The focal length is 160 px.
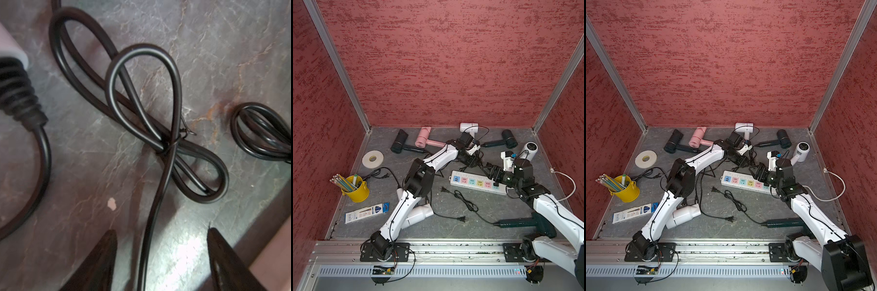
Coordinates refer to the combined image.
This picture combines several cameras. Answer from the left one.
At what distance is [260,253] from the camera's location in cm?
12.7

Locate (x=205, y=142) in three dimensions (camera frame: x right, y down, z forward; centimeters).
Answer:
(4.7, -0.2, 12.2)

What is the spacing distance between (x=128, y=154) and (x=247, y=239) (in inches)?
4.56

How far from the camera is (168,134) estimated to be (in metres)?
0.105

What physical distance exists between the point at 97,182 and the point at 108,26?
0.097 meters

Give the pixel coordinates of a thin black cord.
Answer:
(155, 202)

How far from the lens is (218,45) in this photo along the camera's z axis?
0.128 metres

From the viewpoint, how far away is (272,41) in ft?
0.454

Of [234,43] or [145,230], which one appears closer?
[145,230]

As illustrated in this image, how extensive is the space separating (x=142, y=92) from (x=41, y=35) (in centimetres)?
6.7

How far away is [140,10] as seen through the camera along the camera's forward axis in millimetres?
117

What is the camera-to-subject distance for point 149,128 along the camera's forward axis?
98mm

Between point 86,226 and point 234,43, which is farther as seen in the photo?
point 234,43

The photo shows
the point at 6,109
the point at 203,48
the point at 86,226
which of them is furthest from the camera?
the point at 203,48

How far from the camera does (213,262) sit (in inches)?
3.22

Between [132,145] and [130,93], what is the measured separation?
0.034 metres

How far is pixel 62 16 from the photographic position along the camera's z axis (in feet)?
0.277

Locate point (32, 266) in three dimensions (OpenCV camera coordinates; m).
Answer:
(-0.063, 0.063, 0.099)
